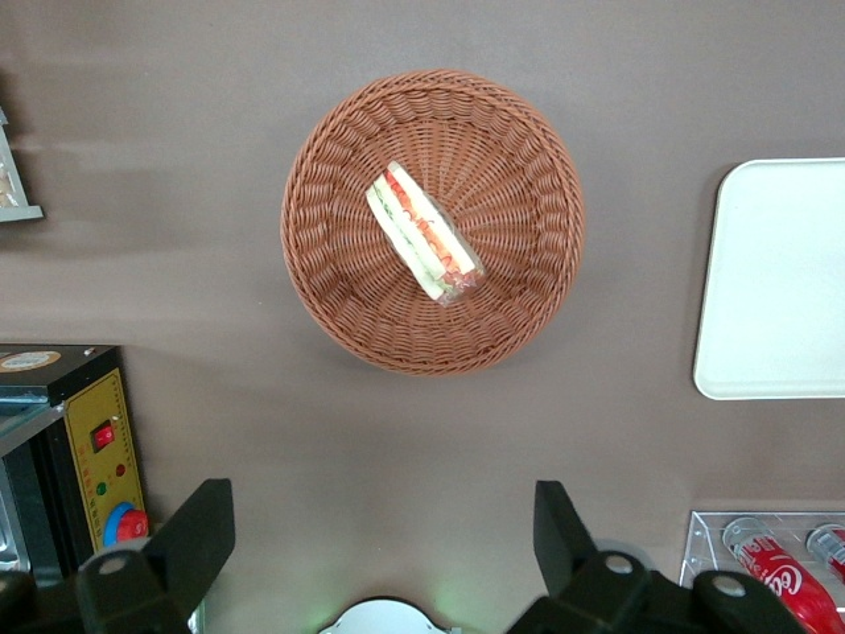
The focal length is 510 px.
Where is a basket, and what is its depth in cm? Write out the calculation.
Pixel: (528, 172)
Opposite edges: (325, 330), (541, 115)
Apparent size = √((541 - 325)² + (330 - 115)²) = 305 px
True size ≈ 29.2 cm
Distance from the camera = focal length · true size / apparent size = 510 · 29.2 / 305 = 48.8 cm
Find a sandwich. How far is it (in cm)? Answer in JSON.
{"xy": [425, 234], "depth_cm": 45.2}
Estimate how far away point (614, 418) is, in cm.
61.2
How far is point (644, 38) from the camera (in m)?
0.49
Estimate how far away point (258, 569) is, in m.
0.69
